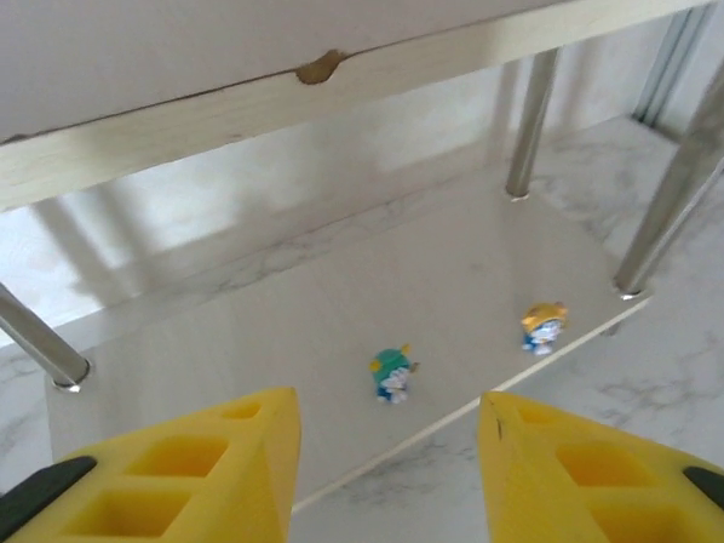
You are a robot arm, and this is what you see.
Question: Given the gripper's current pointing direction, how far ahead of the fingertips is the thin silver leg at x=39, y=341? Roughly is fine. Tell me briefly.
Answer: Approximately 19 cm.

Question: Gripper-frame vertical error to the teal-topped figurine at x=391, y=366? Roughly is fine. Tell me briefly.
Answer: It's 16 cm down in the gripper's frame.

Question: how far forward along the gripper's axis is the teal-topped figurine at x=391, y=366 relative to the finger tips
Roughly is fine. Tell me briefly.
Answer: The teal-topped figurine at x=391, y=366 is 19 cm ahead.

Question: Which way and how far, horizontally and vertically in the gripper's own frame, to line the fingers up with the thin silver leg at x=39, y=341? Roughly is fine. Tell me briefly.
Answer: Move the gripper 25 cm left and 14 cm down.

